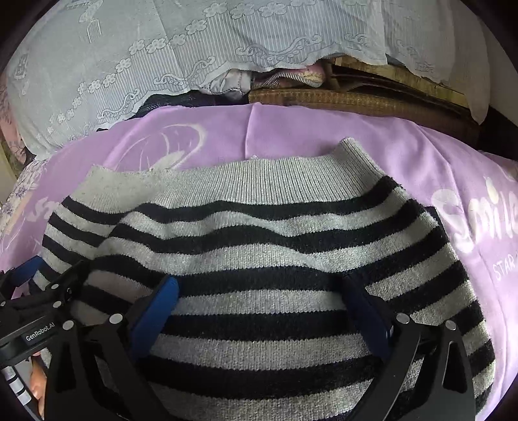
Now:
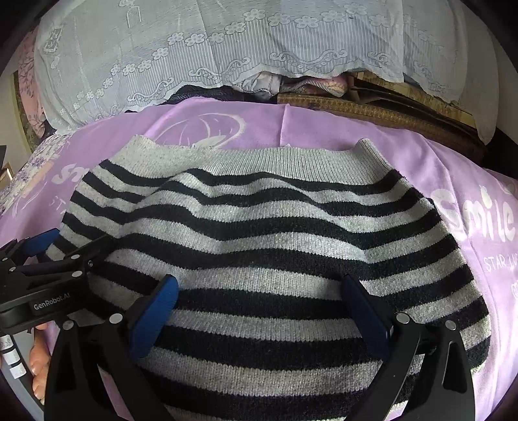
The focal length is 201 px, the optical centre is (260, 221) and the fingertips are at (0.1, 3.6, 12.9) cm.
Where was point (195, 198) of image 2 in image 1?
[145, 245]
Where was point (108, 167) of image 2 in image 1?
[69, 205]
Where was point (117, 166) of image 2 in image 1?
[78, 203]
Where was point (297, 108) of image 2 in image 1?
[267, 106]
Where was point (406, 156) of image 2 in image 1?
[399, 151]
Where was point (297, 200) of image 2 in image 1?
[257, 242]
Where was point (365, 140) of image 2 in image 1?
[347, 140]
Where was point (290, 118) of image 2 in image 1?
[257, 119]
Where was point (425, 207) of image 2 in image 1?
[427, 226]
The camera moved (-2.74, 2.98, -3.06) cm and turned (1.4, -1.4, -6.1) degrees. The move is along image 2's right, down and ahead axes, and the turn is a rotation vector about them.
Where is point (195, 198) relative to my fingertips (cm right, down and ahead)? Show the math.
Match in image 1: (145, 245)
Lens distortion: too large to triangulate
Estimated depth ≈ 15.5 cm
Right of the camera ≈ -5.3 cm
Down from the camera ≈ -1.8 cm
Offset = (right, down, depth) − fingertips = (-5.3, -1.8, 15.5) − (0.1, 3.6, 12.9) = (-5.4, -5.4, 2.6) cm
Between the fingers? no
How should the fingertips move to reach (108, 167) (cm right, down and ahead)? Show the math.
Match in image 1: (69, 205)
Lens distortion: too large to triangulate
Estimated depth ≈ 18.8 cm
Right of the camera ≈ -18.8 cm
Down from the camera ≈ -6.7 cm
Offset = (right, down, depth) − fingertips = (-18.8, -6.7, 18.8) − (0.1, 3.6, 12.9) = (-18.9, -10.3, 5.9) cm
Between the fingers? no
